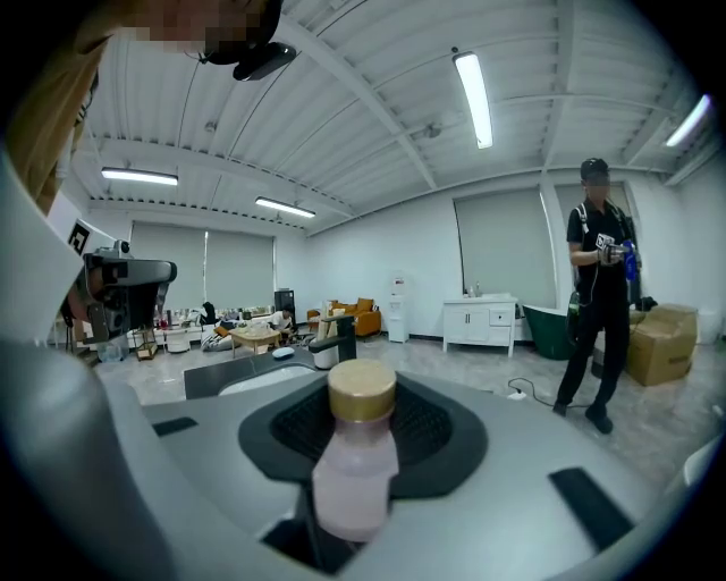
<question>The dark tap near (337, 339) is how far from the camera?</question>
<answer>0.46 metres.</answer>
<question>what is distance of the counter near (221, 381) to the camera</question>
<answer>0.40 metres.</answer>
<question>Please compute the straight-line distance between the dark tap near (337, 339) and the counter near (221, 381).</question>
<answer>0.40 metres.</answer>
